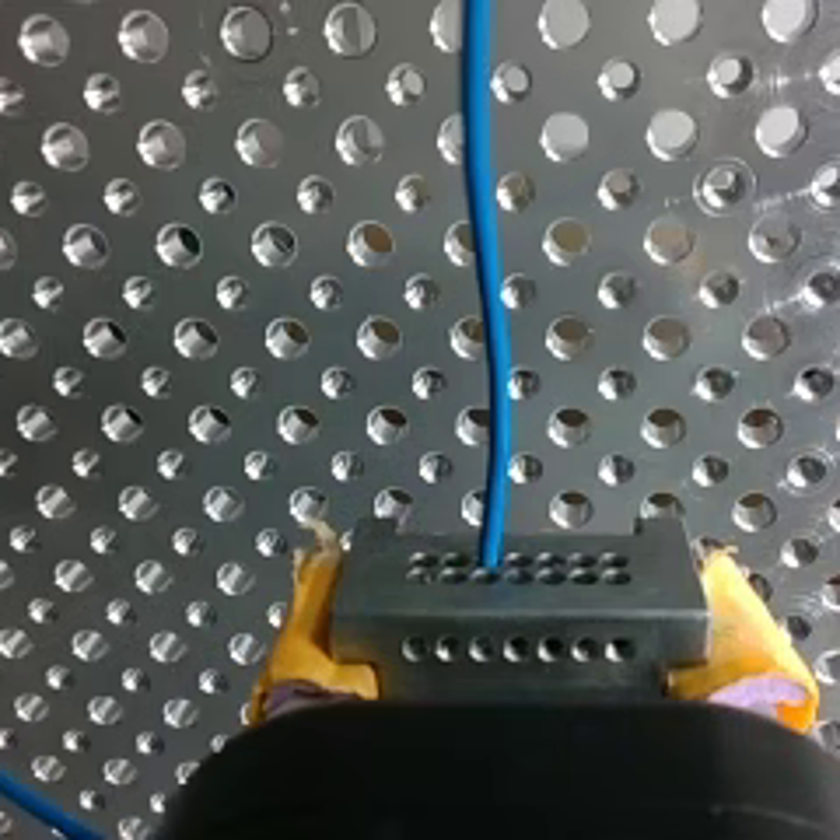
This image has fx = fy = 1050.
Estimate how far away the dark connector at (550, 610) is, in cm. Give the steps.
True size ≈ 4.0 cm
Endpoints: (334, 610), (705, 610)
Size in pixels = 705 − 334 = 371 px
Distance = focal length × true size / size in pixels = 1050 × 4.0 / 371 = 11.3 cm
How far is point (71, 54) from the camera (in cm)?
20.4
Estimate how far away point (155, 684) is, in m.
0.267
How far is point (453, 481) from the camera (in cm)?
23.5
